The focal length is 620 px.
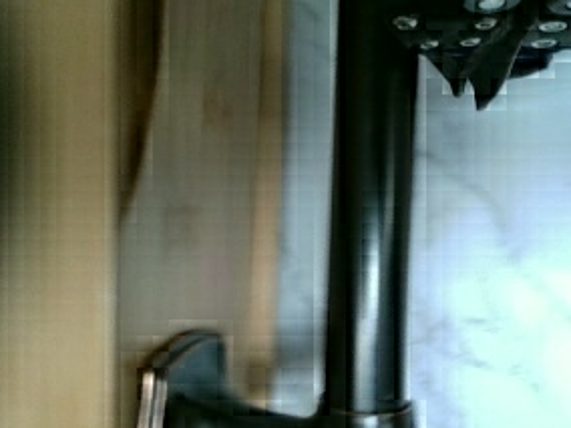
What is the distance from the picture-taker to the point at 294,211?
0.241 meters

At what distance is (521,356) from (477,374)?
1.8 centimetres

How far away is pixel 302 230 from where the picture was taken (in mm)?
241

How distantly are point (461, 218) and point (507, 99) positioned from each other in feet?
0.157

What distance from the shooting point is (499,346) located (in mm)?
226

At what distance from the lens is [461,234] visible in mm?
229

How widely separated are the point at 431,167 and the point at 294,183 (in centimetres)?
5.3

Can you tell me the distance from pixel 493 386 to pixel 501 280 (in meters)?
0.040

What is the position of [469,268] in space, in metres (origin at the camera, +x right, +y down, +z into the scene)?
(0.069, 0.021, 0.228)

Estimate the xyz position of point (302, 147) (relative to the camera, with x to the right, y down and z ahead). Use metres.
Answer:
(0.007, -0.026, 0.241)

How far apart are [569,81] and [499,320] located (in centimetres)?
9.2

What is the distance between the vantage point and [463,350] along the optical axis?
0.752 feet

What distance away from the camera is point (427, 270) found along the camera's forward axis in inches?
9.14

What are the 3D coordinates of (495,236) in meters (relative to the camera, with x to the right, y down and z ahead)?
(0.078, 0.008, 0.226)

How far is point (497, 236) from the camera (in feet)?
0.741

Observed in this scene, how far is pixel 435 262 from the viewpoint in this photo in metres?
0.232

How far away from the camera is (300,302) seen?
0.241m

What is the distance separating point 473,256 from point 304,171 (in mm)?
72
